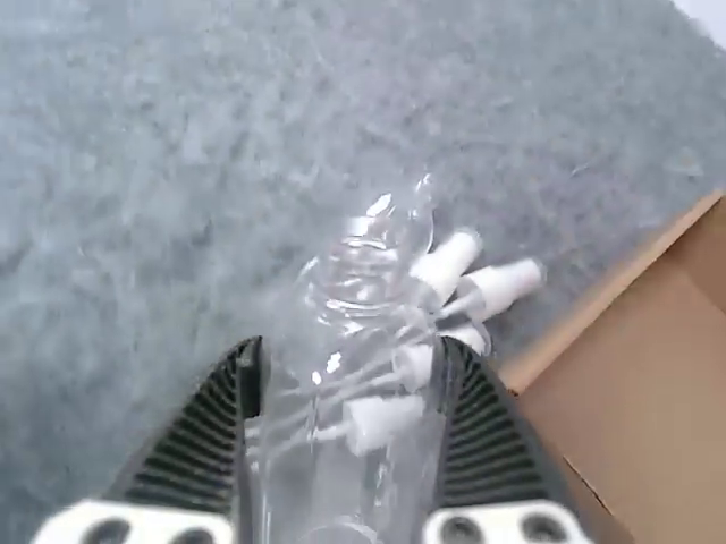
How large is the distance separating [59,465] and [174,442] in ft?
0.497

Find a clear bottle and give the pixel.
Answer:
[342,295]

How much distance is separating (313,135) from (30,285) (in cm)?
15.4

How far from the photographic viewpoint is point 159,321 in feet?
0.759

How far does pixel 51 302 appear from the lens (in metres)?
0.228

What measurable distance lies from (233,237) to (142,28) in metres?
0.138

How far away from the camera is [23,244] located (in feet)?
0.770

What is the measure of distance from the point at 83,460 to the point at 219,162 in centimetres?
14.9

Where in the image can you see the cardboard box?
[647,387]

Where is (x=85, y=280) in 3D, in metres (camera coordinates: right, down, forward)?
(-0.130, 0.003, 0.233)

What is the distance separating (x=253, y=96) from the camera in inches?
11.12

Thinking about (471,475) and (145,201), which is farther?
(145,201)

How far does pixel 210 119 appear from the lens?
0.272 m

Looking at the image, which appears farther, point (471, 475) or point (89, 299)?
point (89, 299)

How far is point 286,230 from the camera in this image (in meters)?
0.257

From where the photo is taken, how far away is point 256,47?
0.296m

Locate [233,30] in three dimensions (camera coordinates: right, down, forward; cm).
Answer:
(-8.1, -14.1, 29.7)

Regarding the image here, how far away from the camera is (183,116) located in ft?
0.887
